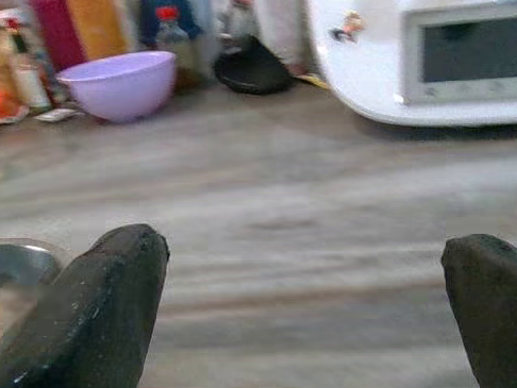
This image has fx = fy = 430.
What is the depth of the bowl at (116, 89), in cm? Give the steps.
True size ≈ 11.8 cm
Edges: (75, 98), (175, 77)
Size in the image = sqrt((175 - 75)^2 + (98 - 77)^2) = 102 px
Distance from the camera = focal length * true size / size in the image = 430 * 11.8 / 102 = 49.7 cm
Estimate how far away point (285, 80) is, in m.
0.545
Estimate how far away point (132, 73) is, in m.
0.480
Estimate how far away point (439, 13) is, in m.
0.344
